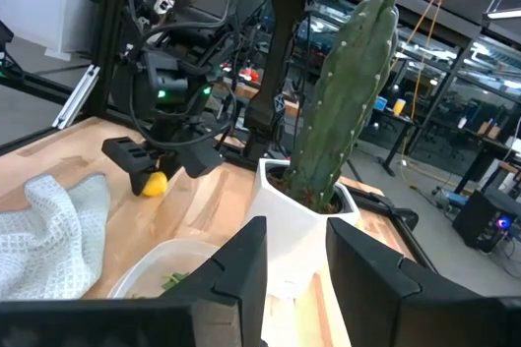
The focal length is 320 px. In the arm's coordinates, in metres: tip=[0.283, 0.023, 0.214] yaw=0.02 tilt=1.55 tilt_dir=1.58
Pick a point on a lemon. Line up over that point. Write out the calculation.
Lemon: pixel (155, 184)
Spot straight below the gripper: below the image
Offset right in the image ≈ -0.133 m
Offset up in the image ≈ 0.354 m
Image right, in the arm's axes = (cos(yaw), sin(yaw)) = (cos(0.02), sin(0.02)) = (1.000, 0.020)
Image up, in the arm's axes = (-sin(yaw), cos(yaw)) = (-0.020, 1.000)
Move = offset right × image right + offset up × image up = -0.133 × (1.000, 0.020) + 0.354 × (-0.020, 1.000) = (-0.140, 0.351) m
New position = tip + move = (0.283, 0.023) + (-0.140, 0.351) = (0.143, 0.374) m
Length of the move = √((-0.140)² + 0.351²) = 0.378 m
Lined up already (within 0.02 m)? 0.378 ≥ 0.02, so no
